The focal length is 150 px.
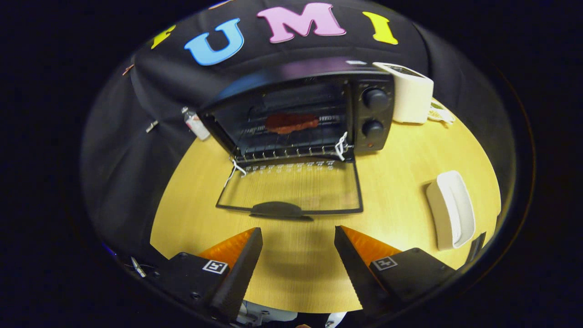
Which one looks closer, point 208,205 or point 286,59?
point 208,205

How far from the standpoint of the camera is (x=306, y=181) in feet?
0.954

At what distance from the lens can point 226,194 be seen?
0.325 m

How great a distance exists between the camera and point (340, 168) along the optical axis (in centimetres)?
28.8

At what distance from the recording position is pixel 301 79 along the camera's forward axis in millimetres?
166

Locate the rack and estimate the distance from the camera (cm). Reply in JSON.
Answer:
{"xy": [291, 148], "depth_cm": 29.3}

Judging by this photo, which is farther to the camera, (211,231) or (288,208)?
(211,231)

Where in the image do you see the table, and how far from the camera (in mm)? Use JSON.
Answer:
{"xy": [401, 182], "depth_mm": 230}

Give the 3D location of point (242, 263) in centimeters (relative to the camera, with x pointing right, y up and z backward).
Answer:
(-3.8, -7.5, -8.0)

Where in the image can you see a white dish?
(451,209)

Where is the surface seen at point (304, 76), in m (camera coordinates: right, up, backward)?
(0.011, 0.146, -0.164)

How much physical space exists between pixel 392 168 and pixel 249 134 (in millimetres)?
352

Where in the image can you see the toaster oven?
[300, 114]

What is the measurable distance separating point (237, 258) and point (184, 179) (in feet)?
1.710

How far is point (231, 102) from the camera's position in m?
0.206

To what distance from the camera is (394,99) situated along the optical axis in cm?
16.5

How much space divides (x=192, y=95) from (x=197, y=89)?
56 millimetres

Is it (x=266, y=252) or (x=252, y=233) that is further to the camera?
(x=266, y=252)

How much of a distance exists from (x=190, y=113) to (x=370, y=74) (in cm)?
63.7

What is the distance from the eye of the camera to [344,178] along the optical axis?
0.273 m

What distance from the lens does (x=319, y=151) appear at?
10.60 inches
